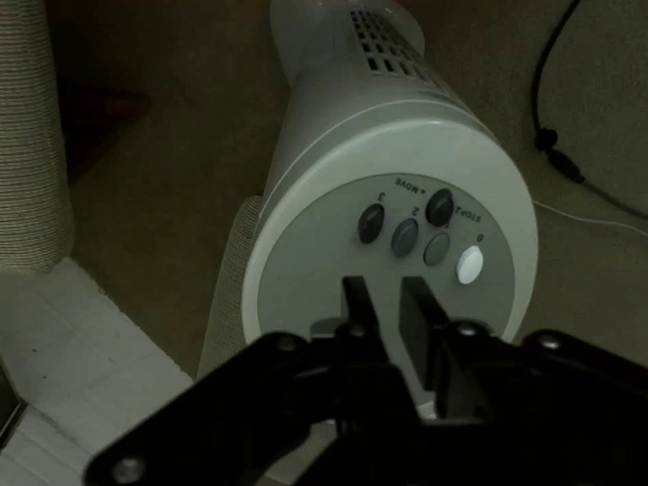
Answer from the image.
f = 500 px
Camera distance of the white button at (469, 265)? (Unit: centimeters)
24.0 centimeters
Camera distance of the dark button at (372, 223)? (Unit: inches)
8.9 inches
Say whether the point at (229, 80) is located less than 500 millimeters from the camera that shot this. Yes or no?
No
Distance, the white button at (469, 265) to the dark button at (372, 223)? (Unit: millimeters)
53 millimeters
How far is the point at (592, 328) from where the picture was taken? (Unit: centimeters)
122.4 centimeters
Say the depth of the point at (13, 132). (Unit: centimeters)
46.7 centimeters
